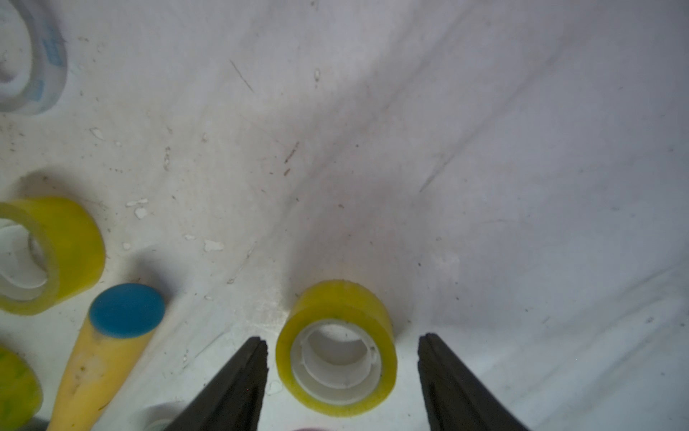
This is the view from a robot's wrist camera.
Are my finger tips less than 3 centimeters off from the yellow roll at (336,356)?
Answer: yes
